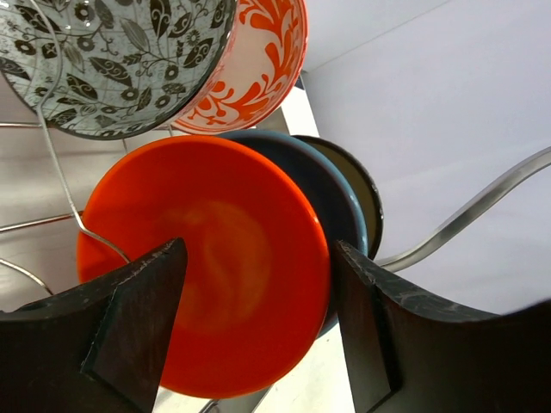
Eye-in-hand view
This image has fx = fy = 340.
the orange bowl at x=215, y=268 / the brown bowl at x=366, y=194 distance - 10.6 cm.
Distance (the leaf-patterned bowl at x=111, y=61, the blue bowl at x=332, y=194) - 13.8 cm.
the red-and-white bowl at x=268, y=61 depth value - 23.3 cm.
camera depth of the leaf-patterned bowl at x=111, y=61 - 18.1 cm.
